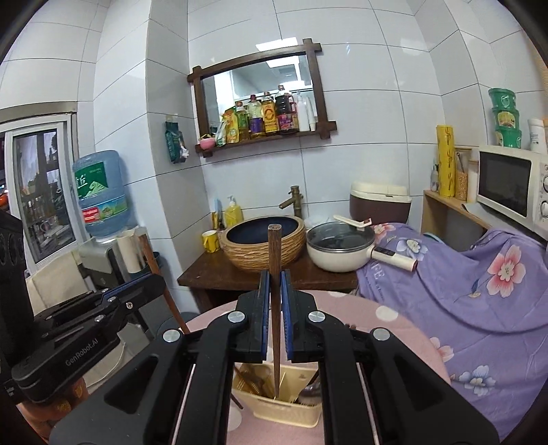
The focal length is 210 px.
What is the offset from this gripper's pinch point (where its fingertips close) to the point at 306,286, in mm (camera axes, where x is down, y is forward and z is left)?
(206, 618, -121)

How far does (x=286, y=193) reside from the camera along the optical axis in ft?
3.752

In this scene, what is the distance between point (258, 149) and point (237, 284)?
0.705 m

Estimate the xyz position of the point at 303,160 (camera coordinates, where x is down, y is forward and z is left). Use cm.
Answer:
(-32.0, 106.6, -15.9)

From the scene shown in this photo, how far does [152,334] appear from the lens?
836 millimetres

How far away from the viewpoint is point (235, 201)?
46.72 inches

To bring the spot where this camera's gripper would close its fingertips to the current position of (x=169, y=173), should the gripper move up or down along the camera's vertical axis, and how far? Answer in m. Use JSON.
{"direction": "up", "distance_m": 0.263}

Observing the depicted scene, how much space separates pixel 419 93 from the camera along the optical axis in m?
0.797

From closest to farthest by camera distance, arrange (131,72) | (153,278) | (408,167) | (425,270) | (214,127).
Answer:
(153,278)
(425,270)
(131,72)
(408,167)
(214,127)

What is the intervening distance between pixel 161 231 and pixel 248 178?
21.51 inches

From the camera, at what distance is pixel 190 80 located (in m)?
0.981

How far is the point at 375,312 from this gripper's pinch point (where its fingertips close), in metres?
0.553

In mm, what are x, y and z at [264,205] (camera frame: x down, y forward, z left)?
(-90, 1190, 51)

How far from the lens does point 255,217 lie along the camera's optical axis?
1.129 metres

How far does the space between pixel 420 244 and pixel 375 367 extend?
788 millimetres

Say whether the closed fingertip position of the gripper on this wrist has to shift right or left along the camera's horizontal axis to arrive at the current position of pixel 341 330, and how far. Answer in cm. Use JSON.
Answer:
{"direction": "right", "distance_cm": 2.5}

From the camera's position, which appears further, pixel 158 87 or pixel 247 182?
pixel 247 182

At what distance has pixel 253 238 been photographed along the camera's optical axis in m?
1.069

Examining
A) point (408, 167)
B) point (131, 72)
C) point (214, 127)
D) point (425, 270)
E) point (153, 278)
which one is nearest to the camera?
point (153, 278)

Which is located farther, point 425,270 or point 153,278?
point 425,270

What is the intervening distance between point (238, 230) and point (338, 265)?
537 mm

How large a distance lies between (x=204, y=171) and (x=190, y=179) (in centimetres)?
13.9

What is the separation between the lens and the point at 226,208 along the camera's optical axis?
48.53 inches

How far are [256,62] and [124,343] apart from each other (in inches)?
71.48

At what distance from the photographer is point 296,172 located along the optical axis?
109.5 centimetres

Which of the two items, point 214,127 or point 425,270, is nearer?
point 425,270

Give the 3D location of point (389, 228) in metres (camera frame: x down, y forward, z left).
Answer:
(0.030, 0.793, -0.490)
